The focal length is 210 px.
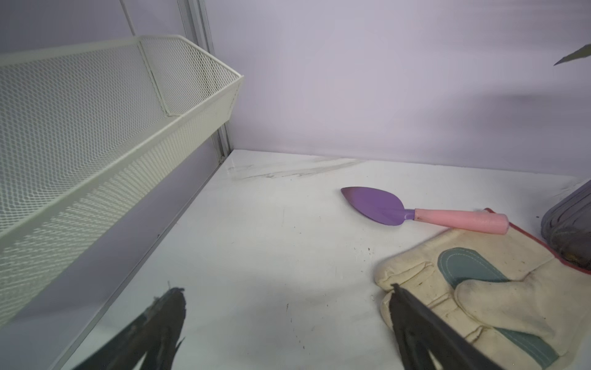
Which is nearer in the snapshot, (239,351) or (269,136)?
(239,351)

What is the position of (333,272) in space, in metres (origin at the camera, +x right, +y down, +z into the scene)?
(0.053, 0.105, 0.258)

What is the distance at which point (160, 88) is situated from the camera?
28.2cm

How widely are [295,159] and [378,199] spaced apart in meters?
0.197

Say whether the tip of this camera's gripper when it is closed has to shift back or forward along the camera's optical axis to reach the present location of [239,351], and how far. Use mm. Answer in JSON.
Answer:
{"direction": "forward", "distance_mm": 107}

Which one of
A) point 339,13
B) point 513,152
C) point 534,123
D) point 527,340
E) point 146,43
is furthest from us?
point 513,152

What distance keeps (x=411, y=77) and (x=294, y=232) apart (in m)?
0.332

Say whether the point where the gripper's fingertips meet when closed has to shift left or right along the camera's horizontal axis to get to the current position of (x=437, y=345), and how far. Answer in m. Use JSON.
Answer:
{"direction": "right", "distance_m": 0.049}

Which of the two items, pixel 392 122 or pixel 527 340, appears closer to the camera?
pixel 527 340

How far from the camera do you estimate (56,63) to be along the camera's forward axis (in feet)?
0.606

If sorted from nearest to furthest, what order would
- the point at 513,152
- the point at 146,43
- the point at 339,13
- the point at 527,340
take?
the point at 527,340 → the point at 146,43 → the point at 339,13 → the point at 513,152

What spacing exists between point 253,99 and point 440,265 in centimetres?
42.8

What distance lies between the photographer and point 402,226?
30.6cm

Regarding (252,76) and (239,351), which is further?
(252,76)

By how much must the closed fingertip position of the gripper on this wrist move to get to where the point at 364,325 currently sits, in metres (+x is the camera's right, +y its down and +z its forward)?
(0.075, 0.087, 0.118)

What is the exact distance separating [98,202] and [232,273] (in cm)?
17.7

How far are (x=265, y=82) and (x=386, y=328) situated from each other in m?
0.430

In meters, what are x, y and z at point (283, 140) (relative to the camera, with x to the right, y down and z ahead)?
(-0.018, -0.094, 0.497)

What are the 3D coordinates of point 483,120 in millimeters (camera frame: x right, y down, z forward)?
(359, -109, 386)

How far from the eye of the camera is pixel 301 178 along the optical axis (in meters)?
0.409

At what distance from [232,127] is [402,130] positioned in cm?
38.3

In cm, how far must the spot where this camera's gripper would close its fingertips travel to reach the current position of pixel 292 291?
16.4

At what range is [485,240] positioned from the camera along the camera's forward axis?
27.2 centimetres

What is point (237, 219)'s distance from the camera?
33.4cm

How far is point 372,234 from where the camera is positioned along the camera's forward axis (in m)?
0.298

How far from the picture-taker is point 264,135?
0.501 meters

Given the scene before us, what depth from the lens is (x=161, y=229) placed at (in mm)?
346
